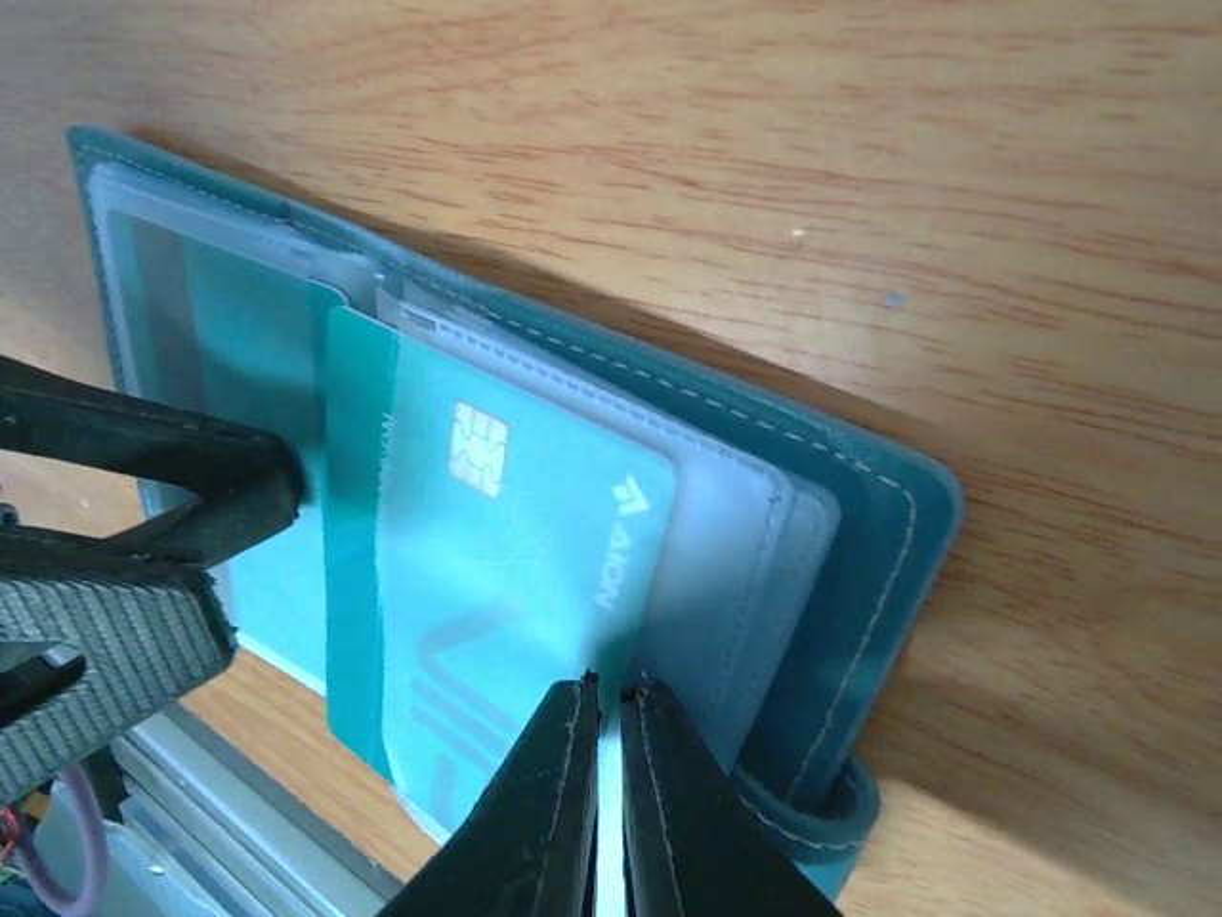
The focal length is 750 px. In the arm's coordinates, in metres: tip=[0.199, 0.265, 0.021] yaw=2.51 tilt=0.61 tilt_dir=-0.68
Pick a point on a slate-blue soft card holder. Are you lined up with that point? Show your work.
Slate-blue soft card holder: pixel (799, 774)
Where the gripper would land if it went straight down: (611, 717)
Offset right in the image ≈ 0.023 m
Offset up in the image ≈ -0.003 m
Image right, in the arm's axes = (cos(yaw), sin(yaw)) = (cos(2.51), sin(2.51)) = (-0.807, 0.590)
Image up, in the arm's axes = (-sin(yaw), cos(yaw)) = (-0.590, -0.807)
Move = offset right × image right + offset up × image up = 0.023 × (-0.807, 0.590) + (-0.003) × (-0.590, -0.807) = (-0.017, 0.016) m
New position = tip + move = (0.199, 0.265) + (-0.017, 0.016) = (0.182, 0.281) m
Distance to move = √((-0.017)² + 0.016²) = 0.023 m
Lined up (within 0.02 m)? 0.023 ≥ 0.02, so no
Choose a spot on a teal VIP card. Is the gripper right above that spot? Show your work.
Teal VIP card: pixel (506, 516)
Where the gripper would land if it went straight down: (611, 717)
Offset right in the image ≈ -0.017 m
Offset up in the image ≈ 0.023 m
Image right, in the arm's axes = (cos(yaw), sin(yaw)) = (cos(2.51), sin(2.51)) = (-0.807, 0.590)
Image up, in the arm's axes = (-sin(yaw), cos(yaw)) = (-0.590, -0.807)
Move = offset right × image right + offset up × image up = -0.017 × (-0.807, 0.590) + 0.023 × (-0.590, -0.807) = (0.000, -0.029) m
New position = tip + move = (0.199, 0.265) + (0.000, -0.029) = (0.199, 0.236) m
Distance to move = √(0.000² + (-0.029)²) = 0.029 m
Lined up (within 0.02 m)? 0.029 ≥ 0.02, so no
